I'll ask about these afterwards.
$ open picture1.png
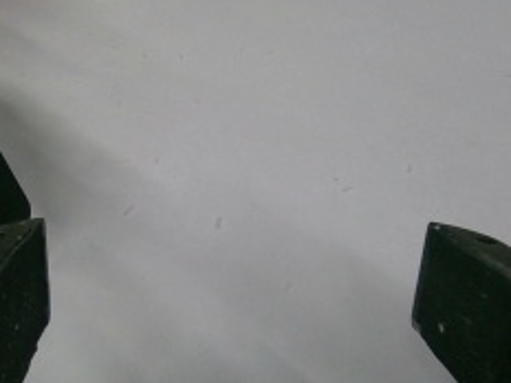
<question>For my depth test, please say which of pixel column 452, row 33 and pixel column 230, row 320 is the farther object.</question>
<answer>pixel column 452, row 33</answer>
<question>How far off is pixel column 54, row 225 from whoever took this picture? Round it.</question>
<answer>around 17 centimeters</answer>
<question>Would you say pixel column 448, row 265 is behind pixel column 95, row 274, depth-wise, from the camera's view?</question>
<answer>no</answer>
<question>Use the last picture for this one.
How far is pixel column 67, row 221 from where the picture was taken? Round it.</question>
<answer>around 17 centimeters</answer>
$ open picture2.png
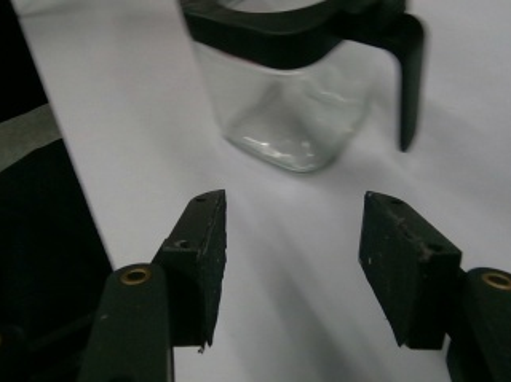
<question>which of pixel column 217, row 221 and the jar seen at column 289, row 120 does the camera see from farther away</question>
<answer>the jar seen at column 289, row 120</answer>
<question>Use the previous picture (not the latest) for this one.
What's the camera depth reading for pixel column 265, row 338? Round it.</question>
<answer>around 14 centimeters</answer>
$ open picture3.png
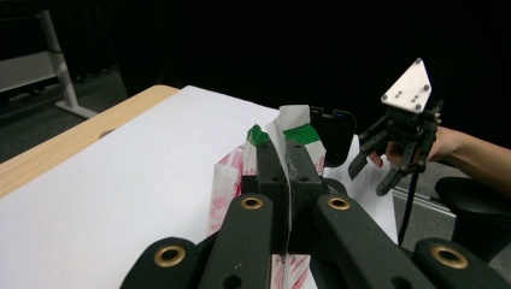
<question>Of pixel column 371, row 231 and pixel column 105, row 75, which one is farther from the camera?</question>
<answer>pixel column 105, row 75</answer>
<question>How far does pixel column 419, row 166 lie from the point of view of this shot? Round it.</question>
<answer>around 35 centimeters</answer>
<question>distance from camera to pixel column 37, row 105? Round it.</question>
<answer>around 179 centimeters</answer>
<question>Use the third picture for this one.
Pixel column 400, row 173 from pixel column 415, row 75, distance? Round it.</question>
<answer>around 13 centimeters</answer>
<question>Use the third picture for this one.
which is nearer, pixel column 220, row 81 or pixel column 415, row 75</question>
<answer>pixel column 415, row 75</answer>
